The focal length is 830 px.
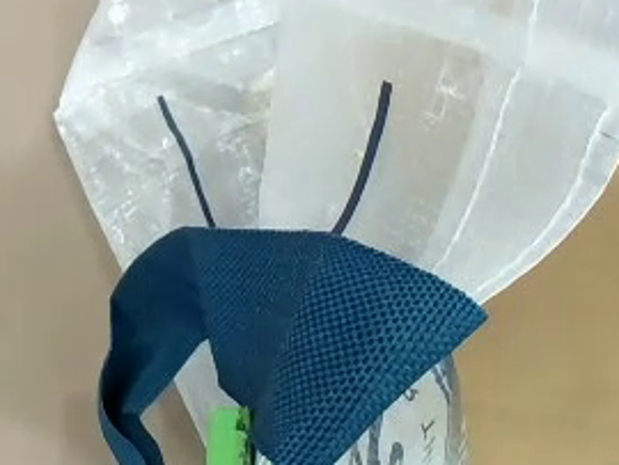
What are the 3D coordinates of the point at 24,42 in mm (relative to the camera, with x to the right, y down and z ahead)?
(-96, -65, 266)

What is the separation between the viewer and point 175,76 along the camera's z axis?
277mm

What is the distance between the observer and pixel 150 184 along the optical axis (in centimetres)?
28.0

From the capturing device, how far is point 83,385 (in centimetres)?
28.6

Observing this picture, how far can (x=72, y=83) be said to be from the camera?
27.3cm

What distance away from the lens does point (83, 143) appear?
275 millimetres

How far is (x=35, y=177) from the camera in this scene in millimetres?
272

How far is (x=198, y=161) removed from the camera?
282 millimetres

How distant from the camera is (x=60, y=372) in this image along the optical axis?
0.923ft

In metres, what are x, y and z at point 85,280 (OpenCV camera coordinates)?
(-0.078, 0.017, 0.284)

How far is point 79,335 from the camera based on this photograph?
0.931 feet
